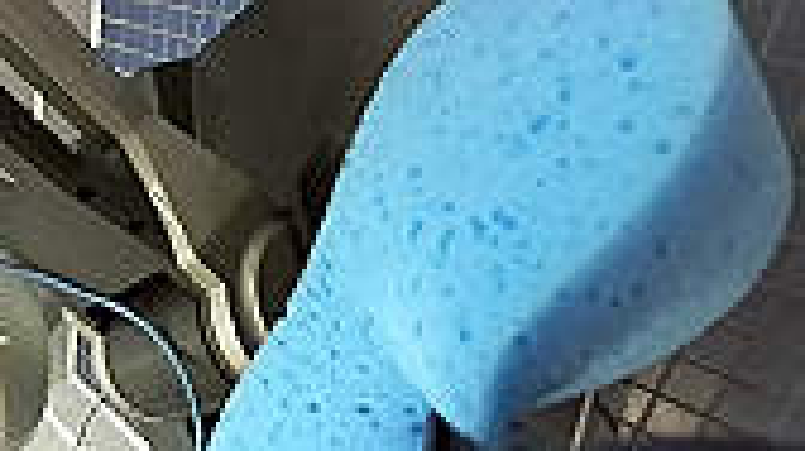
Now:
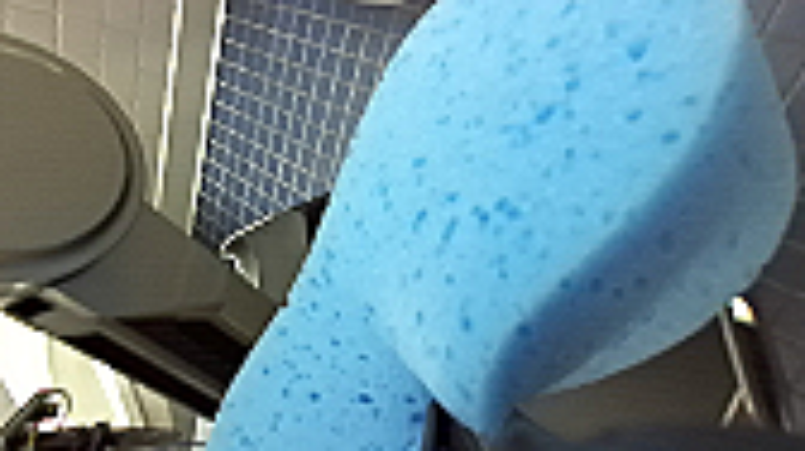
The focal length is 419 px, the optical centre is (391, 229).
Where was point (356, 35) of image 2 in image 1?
out of view
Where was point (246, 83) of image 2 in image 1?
out of view
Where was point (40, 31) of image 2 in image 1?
out of view
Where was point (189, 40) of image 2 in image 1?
out of view
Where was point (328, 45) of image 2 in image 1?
out of view
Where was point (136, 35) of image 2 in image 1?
out of view
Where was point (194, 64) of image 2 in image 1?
out of view
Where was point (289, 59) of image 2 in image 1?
out of view
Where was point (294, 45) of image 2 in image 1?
out of view
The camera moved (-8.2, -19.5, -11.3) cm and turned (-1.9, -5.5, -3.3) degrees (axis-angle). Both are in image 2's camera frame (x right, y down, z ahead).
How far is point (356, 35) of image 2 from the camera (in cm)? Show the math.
Same point in image 1: out of view, so can't triangulate
Depth ≈ 79.7 cm
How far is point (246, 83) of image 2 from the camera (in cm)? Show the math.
Same point in image 1: out of view, so can't triangulate
Depth ≈ 101.5 cm
